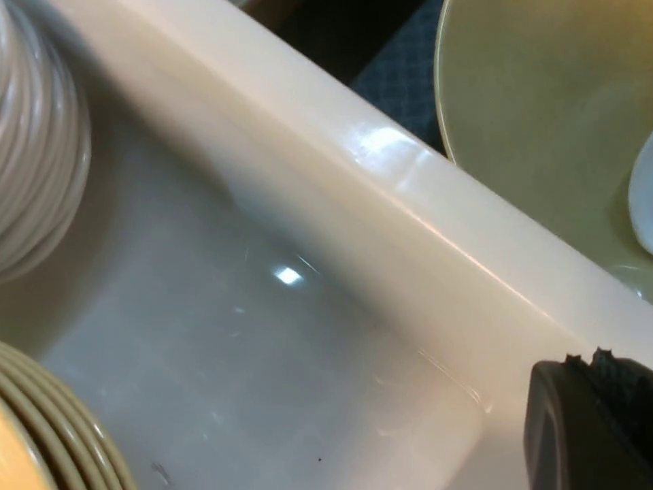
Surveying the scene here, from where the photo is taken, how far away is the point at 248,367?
0.984ft

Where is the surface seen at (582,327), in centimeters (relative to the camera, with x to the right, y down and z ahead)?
(6.3, 2.0, 14.9)

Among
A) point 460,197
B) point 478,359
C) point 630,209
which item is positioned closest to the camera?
point 460,197

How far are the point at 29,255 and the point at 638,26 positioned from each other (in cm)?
30.8

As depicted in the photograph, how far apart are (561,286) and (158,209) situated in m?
0.229

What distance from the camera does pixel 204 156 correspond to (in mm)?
275

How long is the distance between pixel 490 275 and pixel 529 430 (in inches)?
1.93

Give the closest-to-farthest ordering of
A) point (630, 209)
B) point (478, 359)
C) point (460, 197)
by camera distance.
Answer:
1. point (460, 197)
2. point (478, 359)
3. point (630, 209)

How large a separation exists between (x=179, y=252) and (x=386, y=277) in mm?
137

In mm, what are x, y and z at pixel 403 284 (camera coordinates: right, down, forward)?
(27, 14, 216)

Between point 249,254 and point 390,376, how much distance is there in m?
0.093

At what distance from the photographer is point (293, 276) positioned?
309 millimetres

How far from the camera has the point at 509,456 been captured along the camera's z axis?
27.6 cm

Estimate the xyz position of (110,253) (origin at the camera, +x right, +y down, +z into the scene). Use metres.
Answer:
(-0.111, 0.004, 0.323)

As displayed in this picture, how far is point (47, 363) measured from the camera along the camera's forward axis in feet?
1.023

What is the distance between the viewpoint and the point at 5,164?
23.2 cm

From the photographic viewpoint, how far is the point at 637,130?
0.983ft

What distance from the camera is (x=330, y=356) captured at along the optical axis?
29.7cm

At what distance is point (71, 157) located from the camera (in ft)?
0.917

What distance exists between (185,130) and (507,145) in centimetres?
14.2

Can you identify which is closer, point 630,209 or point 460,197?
point 460,197

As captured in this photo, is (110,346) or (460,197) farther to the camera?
(110,346)

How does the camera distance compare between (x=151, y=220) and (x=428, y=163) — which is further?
(x=151, y=220)
